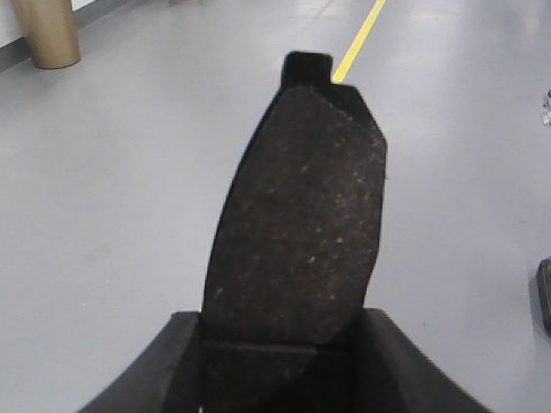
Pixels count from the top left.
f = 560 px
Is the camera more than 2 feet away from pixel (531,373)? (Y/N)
Y

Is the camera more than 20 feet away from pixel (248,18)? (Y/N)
N

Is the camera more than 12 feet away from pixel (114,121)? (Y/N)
N

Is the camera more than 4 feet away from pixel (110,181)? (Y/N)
Y

